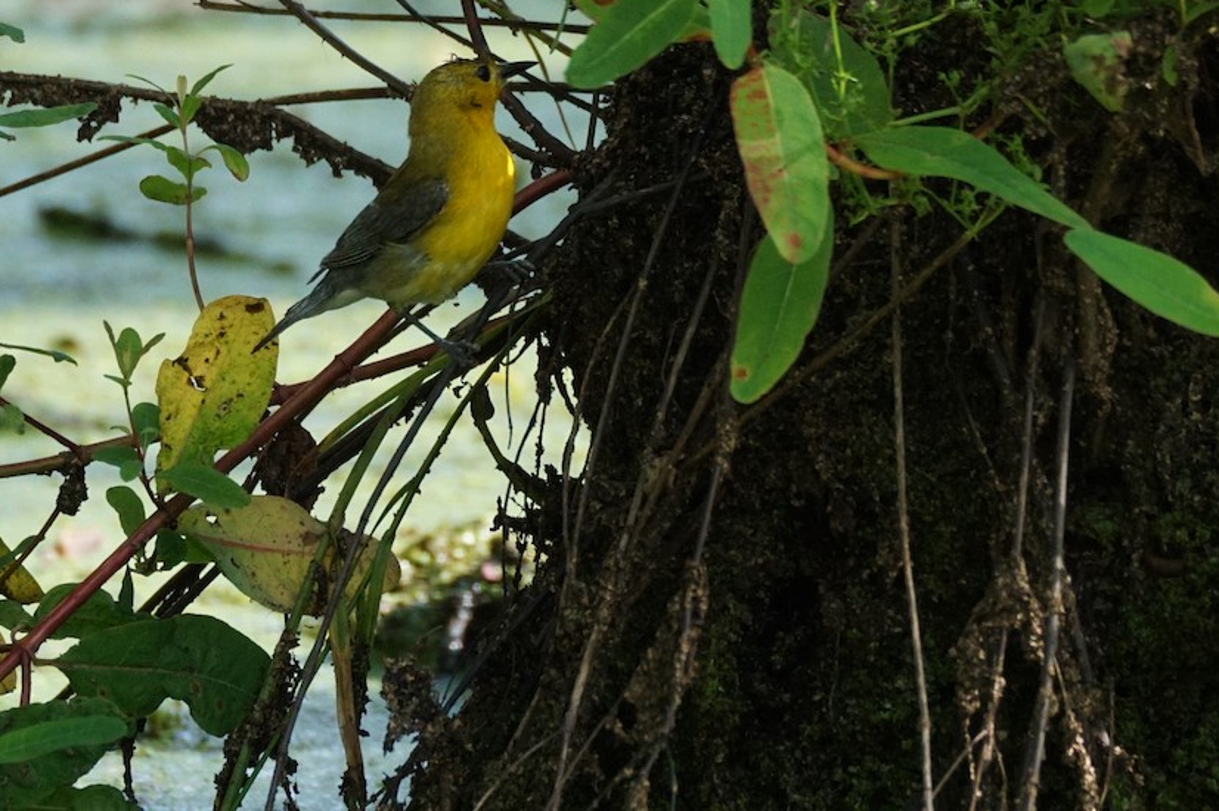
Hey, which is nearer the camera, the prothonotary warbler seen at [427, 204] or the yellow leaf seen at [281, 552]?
The yellow leaf.
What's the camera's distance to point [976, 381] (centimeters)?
93 centimeters.
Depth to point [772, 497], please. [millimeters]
950 millimeters.
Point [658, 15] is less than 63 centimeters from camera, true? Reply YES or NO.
NO.
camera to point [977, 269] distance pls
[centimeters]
93 centimeters.
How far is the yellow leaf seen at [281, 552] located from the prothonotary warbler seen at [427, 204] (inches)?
12 inches.
